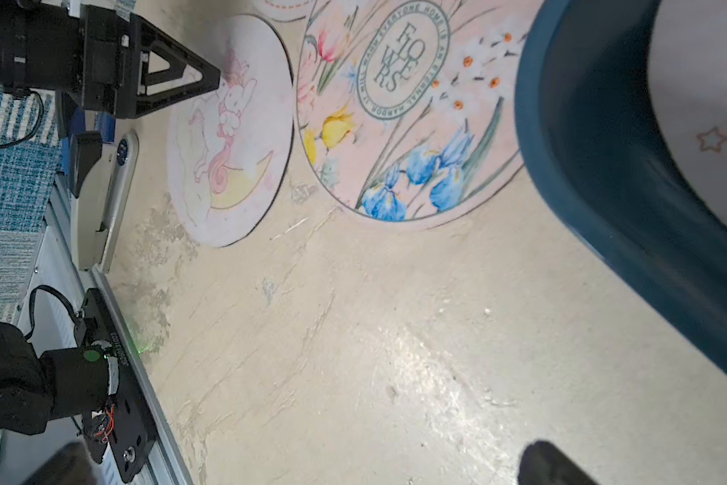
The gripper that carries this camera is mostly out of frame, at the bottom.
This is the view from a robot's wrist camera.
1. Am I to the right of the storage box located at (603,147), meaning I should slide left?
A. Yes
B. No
B
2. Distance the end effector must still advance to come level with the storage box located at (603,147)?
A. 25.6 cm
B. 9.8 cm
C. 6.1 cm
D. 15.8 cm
B
